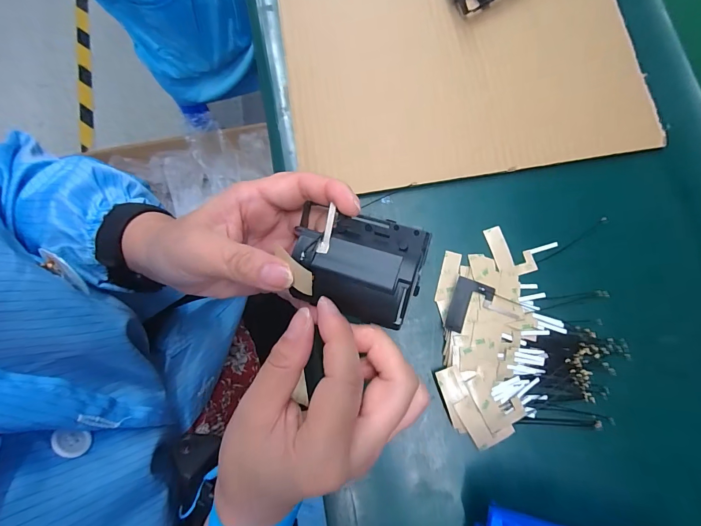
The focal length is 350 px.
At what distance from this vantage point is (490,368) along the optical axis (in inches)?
10.07

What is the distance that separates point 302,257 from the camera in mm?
177

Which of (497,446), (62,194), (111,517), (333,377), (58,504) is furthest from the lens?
(497,446)

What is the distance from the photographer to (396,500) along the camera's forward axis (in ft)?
0.831

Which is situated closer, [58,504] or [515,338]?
[58,504]

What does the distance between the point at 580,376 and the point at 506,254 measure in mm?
102

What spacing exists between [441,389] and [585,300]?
0.131 meters

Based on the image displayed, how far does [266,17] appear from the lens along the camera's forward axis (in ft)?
1.093

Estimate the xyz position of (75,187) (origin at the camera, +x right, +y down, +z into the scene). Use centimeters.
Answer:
(-18.2, -5.0, 23.5)

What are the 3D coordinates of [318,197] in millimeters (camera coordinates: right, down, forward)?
(-17, -34, 186)

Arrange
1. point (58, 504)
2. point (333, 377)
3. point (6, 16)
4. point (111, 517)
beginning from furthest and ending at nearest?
point (6, 16)
point (111, 517)
point (58, 504)
point (333, 377)

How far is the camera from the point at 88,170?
24.3cm

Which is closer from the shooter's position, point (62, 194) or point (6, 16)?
point (62, 194)

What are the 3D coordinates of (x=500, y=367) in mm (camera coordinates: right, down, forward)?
(109, 76, 258)

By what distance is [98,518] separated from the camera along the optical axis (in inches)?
7.39

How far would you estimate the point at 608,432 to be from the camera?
0.833 ft

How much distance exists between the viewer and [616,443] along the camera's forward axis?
0.827ft

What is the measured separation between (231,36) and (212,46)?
43mm

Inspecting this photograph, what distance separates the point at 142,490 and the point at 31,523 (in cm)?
5.8

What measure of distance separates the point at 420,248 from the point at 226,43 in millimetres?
701

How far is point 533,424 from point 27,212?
385 mm

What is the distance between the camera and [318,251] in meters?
0.177

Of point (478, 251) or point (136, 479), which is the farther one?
point (478, 251)
